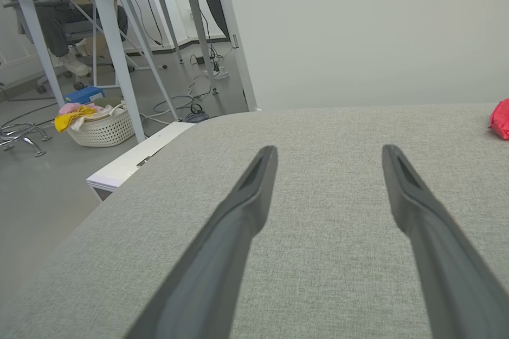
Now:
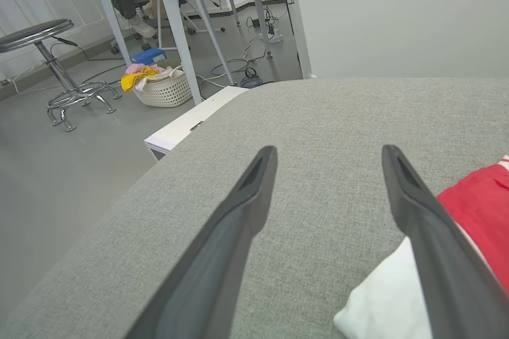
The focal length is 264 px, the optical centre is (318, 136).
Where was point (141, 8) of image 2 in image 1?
[74, 46]
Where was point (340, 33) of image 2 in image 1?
[280, 72]
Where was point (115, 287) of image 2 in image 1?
[95, 284]
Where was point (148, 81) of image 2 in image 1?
[86, 120]
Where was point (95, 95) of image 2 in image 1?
[22, 137]
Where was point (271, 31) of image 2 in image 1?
[216, 68]
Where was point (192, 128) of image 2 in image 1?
[138, 163]
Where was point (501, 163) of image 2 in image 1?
hidden
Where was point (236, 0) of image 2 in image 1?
[179, 38]
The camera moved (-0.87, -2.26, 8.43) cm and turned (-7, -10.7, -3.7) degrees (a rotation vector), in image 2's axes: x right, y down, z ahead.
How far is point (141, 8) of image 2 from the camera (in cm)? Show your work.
Match in image 1: (74, 46)
Lens distortion: too large to triangulate
Depth by eye ≈ 222.4 cm
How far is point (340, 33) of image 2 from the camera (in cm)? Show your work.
Match in image 1: (280, 72)
Lens distortion: small
Corrected for the turn = (280, 72) rotated by (7, 10.7, 3.7) degrees = (334, 36)
Parallax in x = 334 − 340 = -6 px, too small to triangulate
Depth by eye ≈ 61.0 cm
